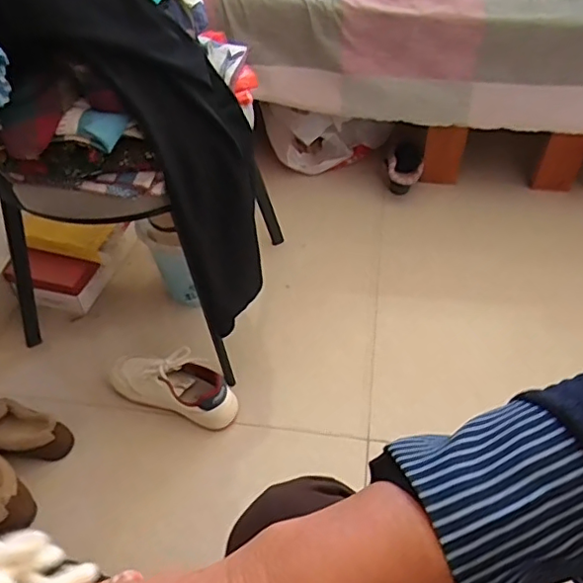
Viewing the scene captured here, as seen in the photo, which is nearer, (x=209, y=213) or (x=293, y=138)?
(x=209, y=213)

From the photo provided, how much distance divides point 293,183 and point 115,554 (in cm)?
92.5

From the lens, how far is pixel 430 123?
4.496 ft

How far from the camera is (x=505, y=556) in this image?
22.1cm

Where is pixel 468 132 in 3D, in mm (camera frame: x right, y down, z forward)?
(446, -399, 1439)

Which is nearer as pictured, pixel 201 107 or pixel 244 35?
pixel 201 107

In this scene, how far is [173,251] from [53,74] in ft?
1.47

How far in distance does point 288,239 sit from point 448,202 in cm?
41.0

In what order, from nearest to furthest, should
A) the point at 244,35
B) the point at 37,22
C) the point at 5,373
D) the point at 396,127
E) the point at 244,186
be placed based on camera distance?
1. the point at 37,22
2. the point at 244,186
3. the point at 5,373
4. the point at 244,35
5. the point at 396,127

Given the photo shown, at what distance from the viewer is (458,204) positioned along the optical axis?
140.2 centimetres

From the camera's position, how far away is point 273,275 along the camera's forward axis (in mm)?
1350

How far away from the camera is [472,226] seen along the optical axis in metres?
1.40

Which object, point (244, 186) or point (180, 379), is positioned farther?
point (180, 379)

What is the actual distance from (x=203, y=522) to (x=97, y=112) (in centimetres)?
65.7

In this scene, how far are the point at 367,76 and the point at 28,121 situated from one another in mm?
818

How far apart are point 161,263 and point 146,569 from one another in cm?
57.1

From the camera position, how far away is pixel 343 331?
1241mm

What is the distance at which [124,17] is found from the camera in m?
0.71

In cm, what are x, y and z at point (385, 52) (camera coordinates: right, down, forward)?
(20.6, -52.2, 125.1)

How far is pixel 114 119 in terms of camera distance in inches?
28.94

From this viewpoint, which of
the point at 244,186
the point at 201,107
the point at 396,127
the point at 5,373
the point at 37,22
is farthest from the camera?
the point at 396,127

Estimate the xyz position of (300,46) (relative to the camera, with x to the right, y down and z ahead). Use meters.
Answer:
(0.021, -0.556, 1.302)

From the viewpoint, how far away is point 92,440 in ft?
3.35
